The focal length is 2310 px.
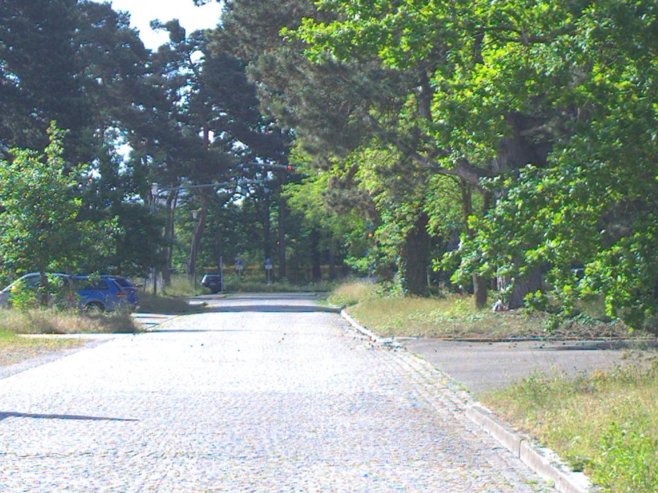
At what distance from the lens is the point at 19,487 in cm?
1605

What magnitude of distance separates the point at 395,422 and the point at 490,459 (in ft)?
13.0

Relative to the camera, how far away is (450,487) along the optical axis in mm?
16550

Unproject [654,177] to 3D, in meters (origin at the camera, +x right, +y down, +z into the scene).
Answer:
(3.73, -0.78, 26.67)

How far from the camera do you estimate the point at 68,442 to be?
64.0ft

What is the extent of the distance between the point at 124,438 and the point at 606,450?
4978mm

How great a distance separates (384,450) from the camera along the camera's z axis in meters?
19.6

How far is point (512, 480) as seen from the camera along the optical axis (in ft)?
56.5

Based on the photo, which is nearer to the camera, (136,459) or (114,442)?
(136,459)

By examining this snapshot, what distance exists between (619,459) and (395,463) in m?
2.87

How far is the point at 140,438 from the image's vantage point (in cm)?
2009

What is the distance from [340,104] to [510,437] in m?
23.6

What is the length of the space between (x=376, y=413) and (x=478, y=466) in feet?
20.3

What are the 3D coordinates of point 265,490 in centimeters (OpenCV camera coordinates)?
(-45, 170, 1611)

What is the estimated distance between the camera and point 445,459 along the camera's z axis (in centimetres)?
1902

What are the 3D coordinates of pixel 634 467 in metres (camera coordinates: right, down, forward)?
(1.95, 1.41, 14.86)

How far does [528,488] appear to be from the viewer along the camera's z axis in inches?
657

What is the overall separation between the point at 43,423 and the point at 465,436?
4038mm

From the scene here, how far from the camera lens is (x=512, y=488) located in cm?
1665
